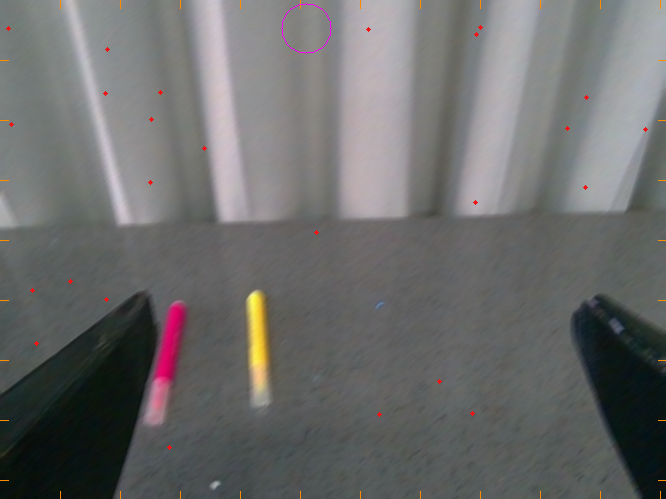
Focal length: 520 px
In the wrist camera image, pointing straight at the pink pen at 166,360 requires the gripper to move down.
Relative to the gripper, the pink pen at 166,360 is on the left.
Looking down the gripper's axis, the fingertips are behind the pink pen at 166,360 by 240mm.
